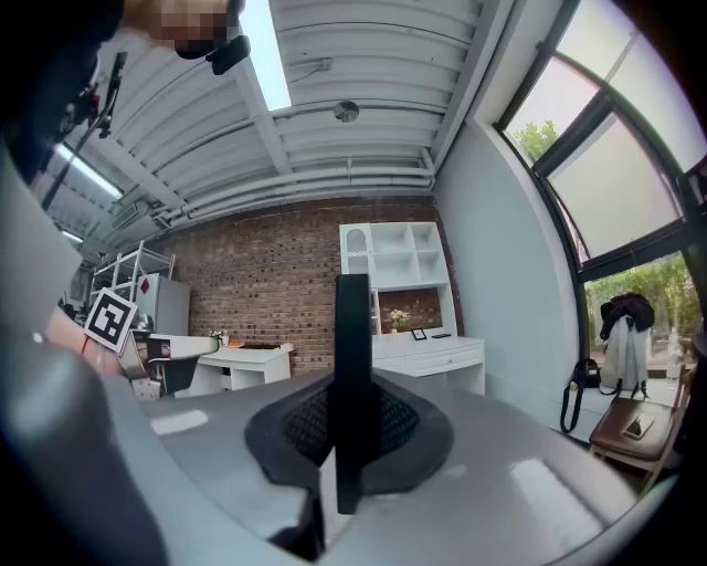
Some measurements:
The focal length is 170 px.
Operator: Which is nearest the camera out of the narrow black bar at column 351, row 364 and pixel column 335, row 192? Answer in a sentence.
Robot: Of the narrow black bar at column 351, row 364 and pixel column 335, row 192, the one in front from the camera's view is the narrow black bar at column 351, row 364.
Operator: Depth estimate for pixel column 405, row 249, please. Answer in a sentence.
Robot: The z-distance from the camera to pixel column 405, row 249 is 1.7 metres.
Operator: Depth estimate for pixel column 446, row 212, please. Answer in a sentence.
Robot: Measured from the camera, pixel column 446, row 212 is 1.8 metres away.
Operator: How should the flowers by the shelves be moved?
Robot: Hold them low by their container and keep them upright so the blooms aren't crushed.
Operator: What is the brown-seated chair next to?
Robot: The large window
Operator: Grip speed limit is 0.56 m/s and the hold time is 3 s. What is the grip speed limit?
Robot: The grip speed limit is 0.56 m/s.
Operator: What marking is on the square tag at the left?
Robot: A black and white blocky marker pattern
